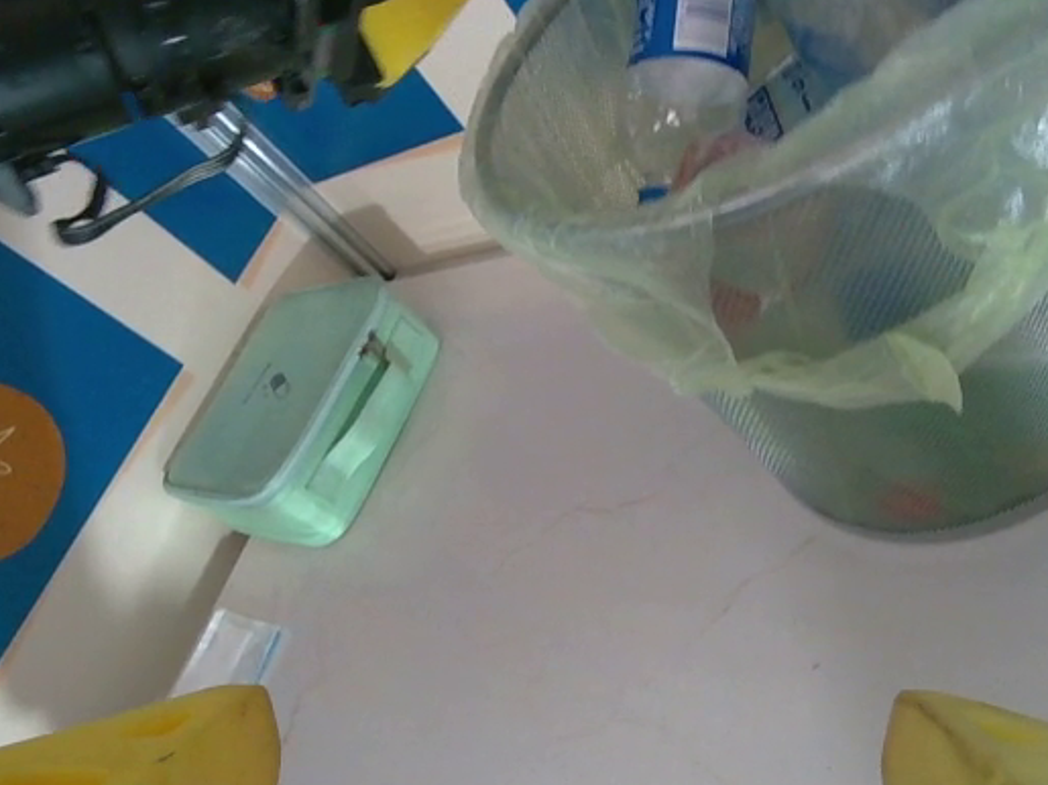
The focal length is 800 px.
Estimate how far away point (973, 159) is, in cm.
22.3
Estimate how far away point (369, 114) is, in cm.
77.9
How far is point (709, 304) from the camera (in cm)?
25.9
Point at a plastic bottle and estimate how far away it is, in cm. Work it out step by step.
Location: (688, 64)
Endpoints: (626, 78), (748, 90)
Apparent span = sqrt((748 - 626)^2 + (90 - 78)^2) = 123 px
Actual span: about 5.6 cm
Distance from the camera = focal length * actual span / apparent span = 800 * 5.6 / 123 = 36.4 cm
